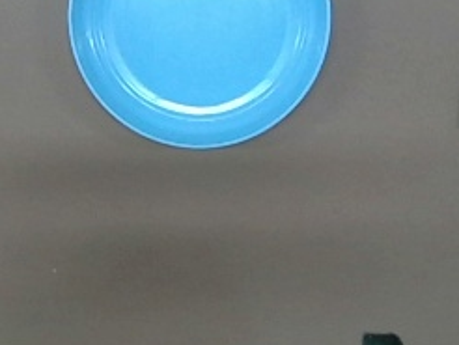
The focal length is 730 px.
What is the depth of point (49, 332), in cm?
60.1
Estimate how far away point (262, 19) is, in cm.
56.0
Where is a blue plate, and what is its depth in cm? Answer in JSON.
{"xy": [200, 4], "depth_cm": 56.0}
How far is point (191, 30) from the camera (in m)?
0.562
